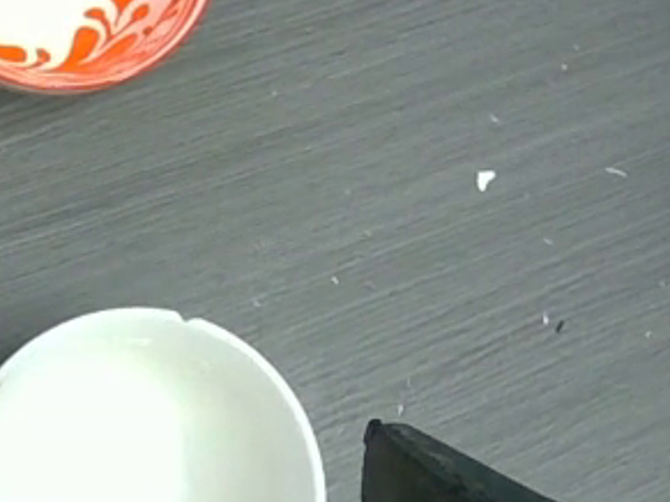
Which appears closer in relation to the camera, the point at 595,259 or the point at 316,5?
the point at 316,5

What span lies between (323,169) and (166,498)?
14.6 cm

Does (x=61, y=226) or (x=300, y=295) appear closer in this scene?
(x=61, y=226)

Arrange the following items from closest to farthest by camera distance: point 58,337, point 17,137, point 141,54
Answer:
point 58,337, point 141,54, point 17,137

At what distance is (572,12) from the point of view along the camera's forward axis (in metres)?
0.479

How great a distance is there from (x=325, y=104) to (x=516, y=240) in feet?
0.322

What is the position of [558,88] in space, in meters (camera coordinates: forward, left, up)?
(0.467, -0.091, 0.069)

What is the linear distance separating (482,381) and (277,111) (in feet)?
0.443

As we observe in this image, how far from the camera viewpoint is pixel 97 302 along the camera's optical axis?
1.171 ft

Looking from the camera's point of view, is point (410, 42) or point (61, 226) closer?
point (61, 226)

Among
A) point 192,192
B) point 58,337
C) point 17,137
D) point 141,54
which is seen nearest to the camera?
point 58,337

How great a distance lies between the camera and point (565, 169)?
460 millimetres

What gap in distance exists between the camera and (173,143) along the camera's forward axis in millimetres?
383

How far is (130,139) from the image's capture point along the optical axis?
1.230 feet

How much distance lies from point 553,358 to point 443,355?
51 mm

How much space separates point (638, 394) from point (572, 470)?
1.83 inches

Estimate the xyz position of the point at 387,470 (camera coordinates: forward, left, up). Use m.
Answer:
(0.140, -0.007, -0.030)

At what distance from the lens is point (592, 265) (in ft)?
1.496

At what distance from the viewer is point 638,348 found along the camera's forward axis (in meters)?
0.458

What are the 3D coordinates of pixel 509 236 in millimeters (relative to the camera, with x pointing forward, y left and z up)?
(441, -68, 5)

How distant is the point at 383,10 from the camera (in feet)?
1.431

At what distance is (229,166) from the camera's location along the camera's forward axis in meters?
0.391

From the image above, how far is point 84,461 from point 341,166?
158mm
